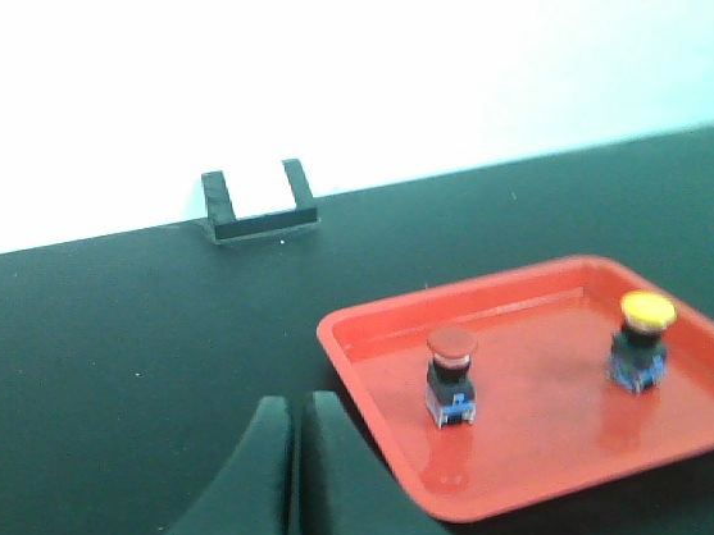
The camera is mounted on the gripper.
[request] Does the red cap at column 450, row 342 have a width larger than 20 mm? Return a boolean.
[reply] True
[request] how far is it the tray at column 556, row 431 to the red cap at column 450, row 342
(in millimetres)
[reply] 111
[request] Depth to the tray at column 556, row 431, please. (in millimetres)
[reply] 498
